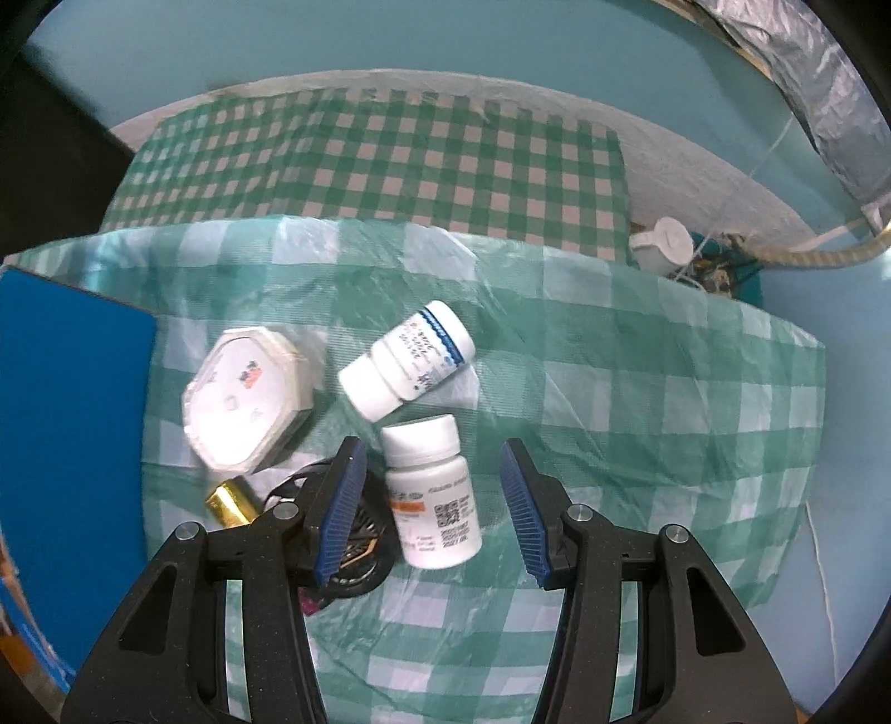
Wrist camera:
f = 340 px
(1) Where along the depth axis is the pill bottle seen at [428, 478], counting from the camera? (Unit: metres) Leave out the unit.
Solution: 0.117
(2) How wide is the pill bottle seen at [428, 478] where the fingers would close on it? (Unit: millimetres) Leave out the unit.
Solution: 31
